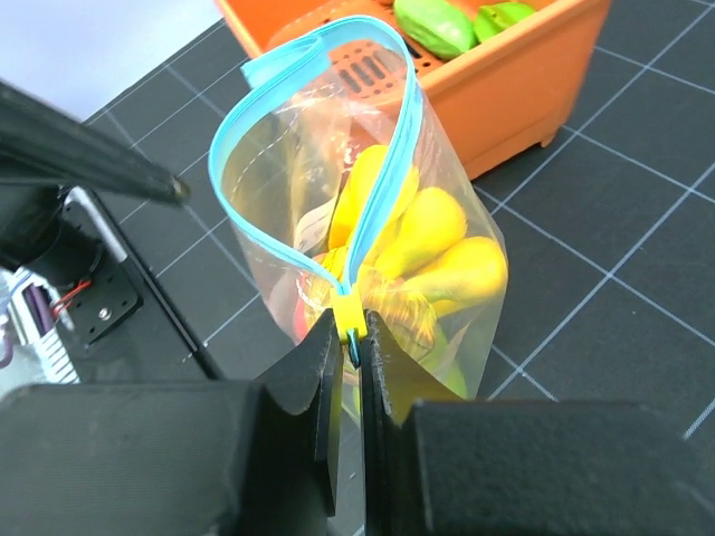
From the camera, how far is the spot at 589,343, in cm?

That's 33.0 cm.

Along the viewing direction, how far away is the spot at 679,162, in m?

0.379 m or so.

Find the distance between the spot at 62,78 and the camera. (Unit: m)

The spot at 62,78 sits about 0.620 m away.

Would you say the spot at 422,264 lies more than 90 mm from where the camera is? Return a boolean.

True

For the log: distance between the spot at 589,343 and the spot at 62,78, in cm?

Around 74.3 cm, point to point.

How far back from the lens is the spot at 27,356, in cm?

Around 44.7 cm.

